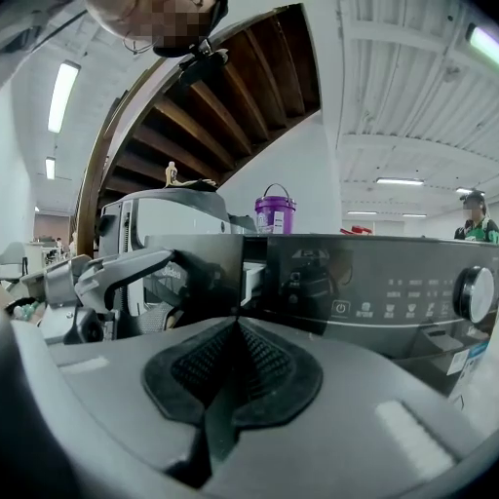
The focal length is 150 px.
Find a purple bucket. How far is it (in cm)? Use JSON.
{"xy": [276, 211], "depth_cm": 52.5}
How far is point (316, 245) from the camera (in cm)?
14.4
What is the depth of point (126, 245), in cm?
52.5
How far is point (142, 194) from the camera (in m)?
0.54
